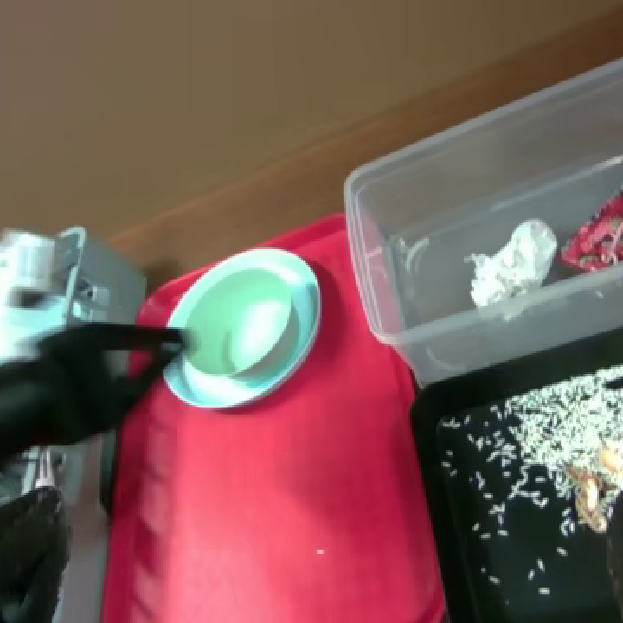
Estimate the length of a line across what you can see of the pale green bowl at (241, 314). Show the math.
Real size ~ 10.7 cm
Opposite edges: (239, 272), (239, 376)
Apparent size = 376 - 272 = 104 px
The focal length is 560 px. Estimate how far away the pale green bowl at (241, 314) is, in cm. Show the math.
Distance from the camera = focal length * real size / apparent size = 560 * 10.7 / 104 = 57.6 cm
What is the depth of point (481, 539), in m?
0.39
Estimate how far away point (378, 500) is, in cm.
43.3
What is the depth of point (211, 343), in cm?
56.9
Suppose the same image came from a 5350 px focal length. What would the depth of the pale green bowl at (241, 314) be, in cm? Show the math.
Distance from the camera = focal length * real size / apparent size = 5350 * 10.7 / 104 = 550.4 cm
